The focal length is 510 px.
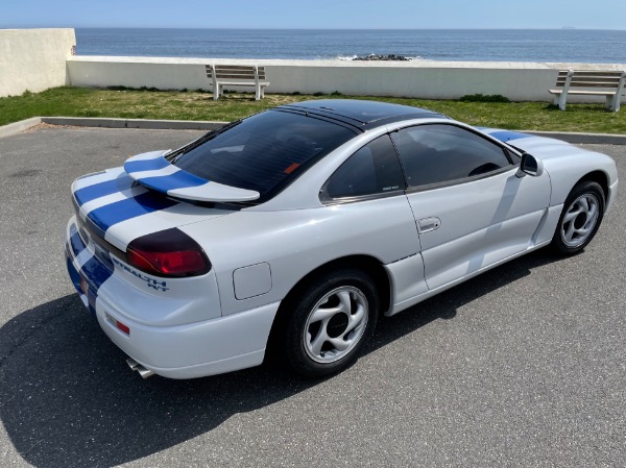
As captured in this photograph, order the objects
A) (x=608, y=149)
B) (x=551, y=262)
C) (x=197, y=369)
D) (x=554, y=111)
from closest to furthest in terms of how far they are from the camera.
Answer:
(x=197, y=369) → (x=551, y=262) → (x=608, y=149) → (x=554, y=111)

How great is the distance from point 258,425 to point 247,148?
165 cm

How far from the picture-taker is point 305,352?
112 inches

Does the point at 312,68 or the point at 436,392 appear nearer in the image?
the point at 436,392

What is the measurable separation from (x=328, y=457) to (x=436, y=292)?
4.61ft

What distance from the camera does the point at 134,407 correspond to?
2.80 metres

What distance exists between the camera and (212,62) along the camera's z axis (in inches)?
561

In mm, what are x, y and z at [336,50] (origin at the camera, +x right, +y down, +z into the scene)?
(3347, -26177, 73312)

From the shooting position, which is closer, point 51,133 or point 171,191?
point 171,191

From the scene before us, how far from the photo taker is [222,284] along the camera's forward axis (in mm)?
2428

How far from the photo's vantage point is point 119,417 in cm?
272

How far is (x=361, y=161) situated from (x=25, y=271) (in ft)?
9.93

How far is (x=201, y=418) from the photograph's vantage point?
2742 mm

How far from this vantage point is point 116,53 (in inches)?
2459

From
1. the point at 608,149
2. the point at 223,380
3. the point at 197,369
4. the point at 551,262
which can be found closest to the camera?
the point at 197,369

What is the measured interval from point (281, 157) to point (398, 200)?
746 millimetres

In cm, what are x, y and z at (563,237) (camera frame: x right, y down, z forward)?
(217, 3, 444)

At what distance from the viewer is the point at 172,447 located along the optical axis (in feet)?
8.32

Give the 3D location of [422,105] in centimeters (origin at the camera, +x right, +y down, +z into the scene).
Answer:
(242, -285, 1142)

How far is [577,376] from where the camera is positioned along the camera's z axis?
9.91ft

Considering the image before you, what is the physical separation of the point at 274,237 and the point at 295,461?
108 cm

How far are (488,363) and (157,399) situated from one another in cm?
198
